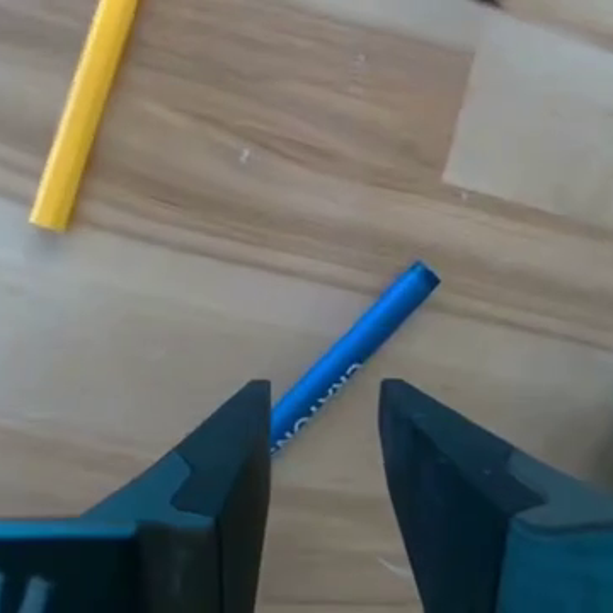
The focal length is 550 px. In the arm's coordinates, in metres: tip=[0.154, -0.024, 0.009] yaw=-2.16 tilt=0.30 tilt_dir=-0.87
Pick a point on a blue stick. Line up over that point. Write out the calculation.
Blue stick: at (314, 390)
Where the gripper would land: (319, 380)
Error right in the picture ≈ -0.001 m
Error up in the picture ≈ -0.002 m
Picture right, in the arm's axes = (cos(yaw), sin(yaw)) = (cos(-2.16), sin(-2.16)) = (-0.556, -0.831)
Picture up, in the arm's axes = (-sin(yaw), cos(yaw)) = (0.831, -0.556)
Move = error right × picture right + error up × picture up = -0.001 × (-0.556, -0.831) + (-0.002) × (0.831, -0.556) = (-0.001, 0.002) m
Target = tip + move = (0.154, -0.024) + (-0.001, 0.002) = (0.153, -0.022) m
Distance to move = √((-0.001)² + 0.002²) = 0.002 m
Lined up before moving (within 0.02 m)? 0.002 < 0.02, so yes
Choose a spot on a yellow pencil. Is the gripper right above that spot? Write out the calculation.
Yellow pencil: at (97, 62)
Where the gripper would land: (319, 380)
Error right in the picture ≈ -0.049 m
Error up in the picture ≈ 0.071 m
Picture right, in the arm's axes = (cos(yaw), sin(yaw)) = (cos(-2.16), sin(-2.16)) = (-0.556, -0.831)
Picture up, in the arm's axes = (-sin(yaw), cos(yaw)) = (0.831, -0.556)
Move = error right × picture right + error up × picture up = -0.049 × (-0.556, -0.831) + 0.071 × (0.831, -0.556) = (0.086, 0.001) m
Target = tip + move = (0.154, -0.024) + (0.086, 0.001) = (0.240, -0.023) m
Distance to move = √(0.086² + 0.001²) = 0.086 m
Lined up (within 0.02 m)? 0.086 ≥ 0.02, so no
